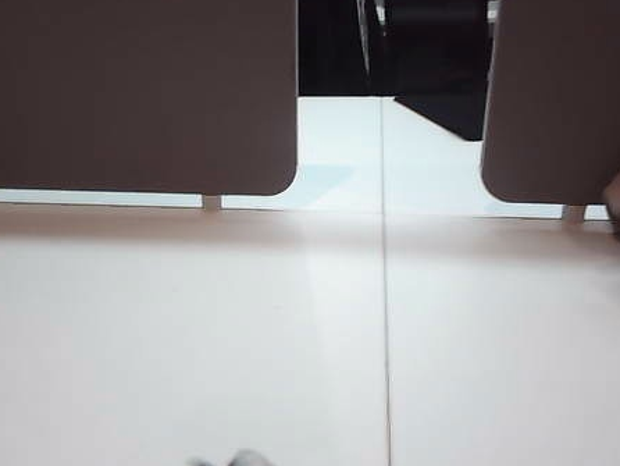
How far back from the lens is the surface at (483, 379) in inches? 17.3
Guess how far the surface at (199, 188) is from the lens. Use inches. 28.5
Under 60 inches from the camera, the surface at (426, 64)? No
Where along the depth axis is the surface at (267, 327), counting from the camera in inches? 19.6
